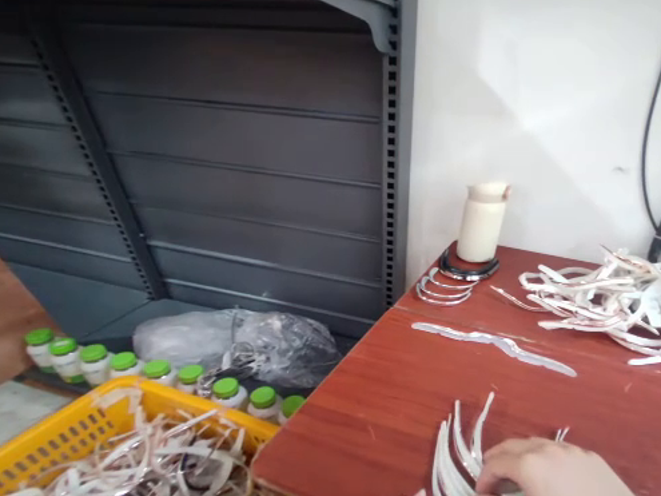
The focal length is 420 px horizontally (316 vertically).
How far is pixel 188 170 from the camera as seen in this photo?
100.0 centimetres

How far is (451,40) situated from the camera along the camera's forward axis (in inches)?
22.98

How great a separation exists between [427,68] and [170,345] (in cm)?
89.8

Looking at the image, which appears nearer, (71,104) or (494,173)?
(494,173)

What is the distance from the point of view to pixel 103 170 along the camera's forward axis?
1.08 m

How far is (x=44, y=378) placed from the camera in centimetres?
116.7

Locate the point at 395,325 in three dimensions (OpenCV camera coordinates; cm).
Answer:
(8.9, 13.6, 55.4)

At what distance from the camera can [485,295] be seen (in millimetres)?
598

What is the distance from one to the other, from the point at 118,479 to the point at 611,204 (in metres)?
0.92

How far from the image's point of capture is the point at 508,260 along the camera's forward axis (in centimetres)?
69.6

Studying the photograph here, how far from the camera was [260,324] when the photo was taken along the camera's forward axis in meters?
1.06

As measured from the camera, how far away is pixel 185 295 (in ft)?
4.33

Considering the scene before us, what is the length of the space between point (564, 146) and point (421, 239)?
357 mm

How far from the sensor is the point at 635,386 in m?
0.41

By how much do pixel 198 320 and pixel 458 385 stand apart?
0.78 m

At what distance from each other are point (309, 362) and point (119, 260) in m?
0.64

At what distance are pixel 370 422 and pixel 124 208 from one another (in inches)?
37.70

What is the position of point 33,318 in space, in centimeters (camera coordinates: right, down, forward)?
(-61.0, 19.8, 109.5)

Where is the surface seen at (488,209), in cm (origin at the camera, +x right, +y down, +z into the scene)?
(25.2, -8.0, 63.0)

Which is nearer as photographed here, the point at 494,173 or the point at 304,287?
the point at 494,173
